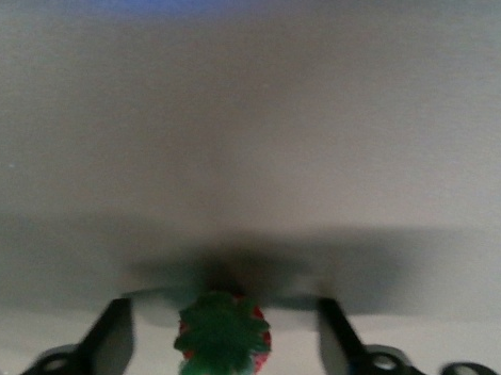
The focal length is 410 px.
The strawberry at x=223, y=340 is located 3.5cm from the end effector's fingertips.
